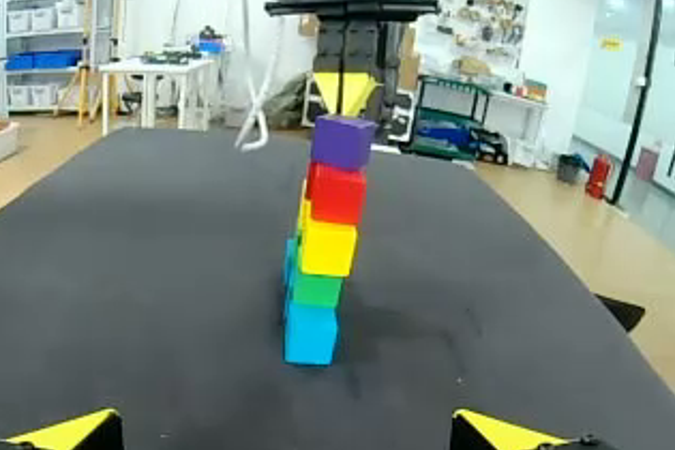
The physical width of the red cube at 335,189 comes out to 34 millimetres.
The Euclidean distance from the green cube at 311,290 to the purple cube at 343,140 measures 96 millimetres.
The span of the yellow cube at 328,243 from edge to edge is 33 millimetres.
